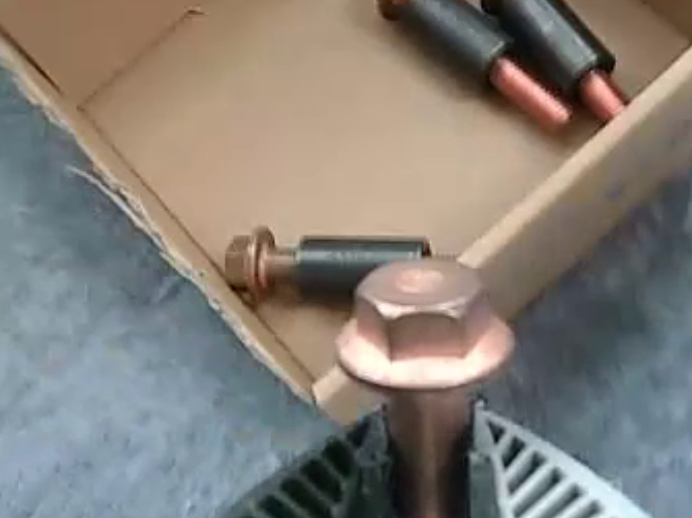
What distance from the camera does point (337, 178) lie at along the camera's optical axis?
279mm

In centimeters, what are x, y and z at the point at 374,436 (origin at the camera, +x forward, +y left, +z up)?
(12.8, -0.4, -2.5)

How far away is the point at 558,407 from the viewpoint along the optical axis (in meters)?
0.239

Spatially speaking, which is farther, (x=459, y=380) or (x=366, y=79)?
(x=366, y=79)

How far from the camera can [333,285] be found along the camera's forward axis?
250 mm

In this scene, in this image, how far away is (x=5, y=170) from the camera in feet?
1.019

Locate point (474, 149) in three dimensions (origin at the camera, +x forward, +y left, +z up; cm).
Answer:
(27.2, -3.7, 3.2)

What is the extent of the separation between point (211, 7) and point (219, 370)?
12.1cm

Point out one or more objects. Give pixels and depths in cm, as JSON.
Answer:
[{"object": "copper bolt", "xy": [426, 347], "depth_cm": 11.3}]

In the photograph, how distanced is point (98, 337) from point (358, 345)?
177 millimetres

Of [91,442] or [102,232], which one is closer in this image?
[91,442]

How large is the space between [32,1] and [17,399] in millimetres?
111

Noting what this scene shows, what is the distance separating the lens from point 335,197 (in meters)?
0.277

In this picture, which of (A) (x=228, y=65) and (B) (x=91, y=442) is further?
(A) (x=228, y=65)

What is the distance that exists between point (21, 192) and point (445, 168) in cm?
13.3

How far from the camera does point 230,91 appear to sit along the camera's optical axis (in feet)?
0.982

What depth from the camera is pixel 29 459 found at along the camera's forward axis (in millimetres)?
269

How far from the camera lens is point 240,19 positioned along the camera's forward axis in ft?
1.012
